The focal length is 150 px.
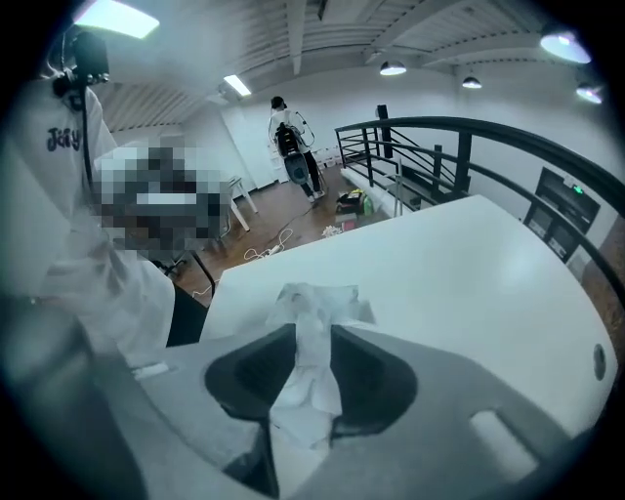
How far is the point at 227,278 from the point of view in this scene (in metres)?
0.350

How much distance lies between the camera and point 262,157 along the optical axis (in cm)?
363.7

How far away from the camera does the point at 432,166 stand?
9.994 feet

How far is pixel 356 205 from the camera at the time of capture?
1671 millimetres

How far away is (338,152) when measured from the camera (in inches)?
151.33

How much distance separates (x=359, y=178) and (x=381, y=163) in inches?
45.65

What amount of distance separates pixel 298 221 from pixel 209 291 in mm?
1567

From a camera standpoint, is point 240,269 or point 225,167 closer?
point 240,269

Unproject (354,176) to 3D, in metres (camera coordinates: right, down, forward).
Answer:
(0.750, -1.380, 2.477)

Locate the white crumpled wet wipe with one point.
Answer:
[313,303]

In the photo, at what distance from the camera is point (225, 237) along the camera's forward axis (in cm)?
251.7

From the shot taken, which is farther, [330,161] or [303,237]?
[330,161]

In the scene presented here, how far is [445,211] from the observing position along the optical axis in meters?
0.285

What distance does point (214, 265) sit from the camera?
198.8cm

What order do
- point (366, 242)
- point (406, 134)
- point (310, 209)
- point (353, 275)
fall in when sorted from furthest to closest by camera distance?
1. point (406, 134)
2. point (310, 209)
3. point (366, 242)
4. point (353, 275)

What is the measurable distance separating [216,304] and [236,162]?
467.5 centimetres

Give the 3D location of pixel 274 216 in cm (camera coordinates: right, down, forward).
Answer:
(-68.7, -62.3, 251.2)

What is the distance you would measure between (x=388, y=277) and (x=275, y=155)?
453.1 centimetres
